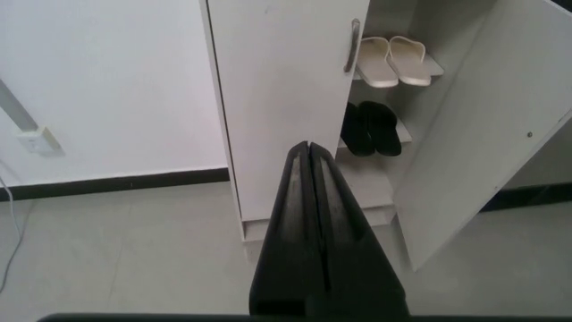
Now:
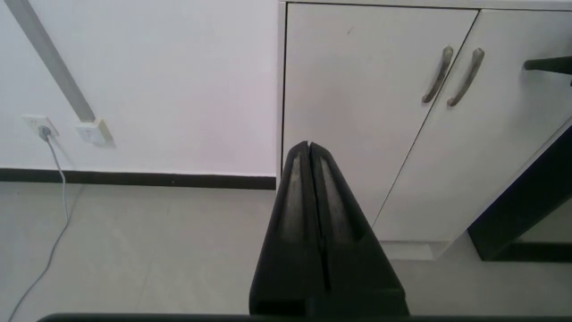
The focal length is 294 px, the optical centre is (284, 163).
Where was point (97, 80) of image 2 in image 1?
[34, 85]
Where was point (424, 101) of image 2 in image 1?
[346, 71]
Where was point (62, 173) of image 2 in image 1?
[8, 189]
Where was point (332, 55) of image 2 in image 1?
[253, 34]
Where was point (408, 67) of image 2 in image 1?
[324, 40]
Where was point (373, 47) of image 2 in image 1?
[288, 24]
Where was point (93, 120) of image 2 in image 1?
[35, 128]
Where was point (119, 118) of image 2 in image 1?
[64, 124]
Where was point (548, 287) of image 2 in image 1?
[487, 235]
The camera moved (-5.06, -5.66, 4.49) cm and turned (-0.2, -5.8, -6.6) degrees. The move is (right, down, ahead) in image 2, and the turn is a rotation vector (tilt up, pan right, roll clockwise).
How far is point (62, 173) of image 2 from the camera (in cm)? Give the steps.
Match in image 1: (8, 189)
Lens distortion: small
With the camera's turn undone = (8, 189) rotated by (0.2, 5.8, 6.6) degrees = (58, 158)
Disparity in y = 158 - 173 = -15 px
Pixels from centre = 158 - 163 = -5 px
Depth = (focal length * move down - pixels from centre * move ahead) / disparity = (294 * (-5.66) - (-5) * 4.49) / (-15) = (-1664.04 - (-22.45)) / (-15) = -1641.59 / (-15) = 109.4 cm
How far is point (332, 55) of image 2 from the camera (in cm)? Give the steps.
Match in image 1: (253, 34)
Lens distortion: small
With the camera's turn undone = (253, 34) rotated by (0.2, 5.8, 6.6) degrees = (298, 32)
Disparity in x = 298 - 332 = -34 px
Pixels from centre = 298 - 284 = 14 px
Depth = (focal length * move right - pixels from centre * move ahead) / disparity = (294 * (-5.06) - 14 * 4.49) / (-34) = (-1487.64 - 62.86) / (-34) = -1550.5 / (-34) = 45.6 cm
